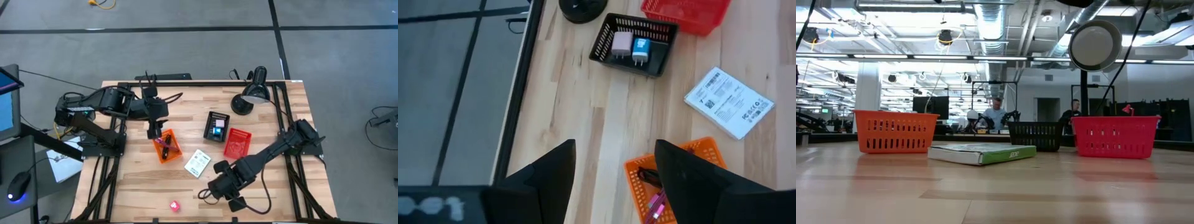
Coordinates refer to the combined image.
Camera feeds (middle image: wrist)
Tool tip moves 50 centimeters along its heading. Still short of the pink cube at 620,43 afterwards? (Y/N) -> N
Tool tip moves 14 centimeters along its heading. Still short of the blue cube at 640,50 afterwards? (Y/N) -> Y
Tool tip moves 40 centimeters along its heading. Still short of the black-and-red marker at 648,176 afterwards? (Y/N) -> N
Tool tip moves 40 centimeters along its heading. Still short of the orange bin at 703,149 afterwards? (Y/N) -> N
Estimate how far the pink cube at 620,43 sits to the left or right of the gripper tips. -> 0.036 meters right, more or less.
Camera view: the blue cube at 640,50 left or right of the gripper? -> I'd say right.
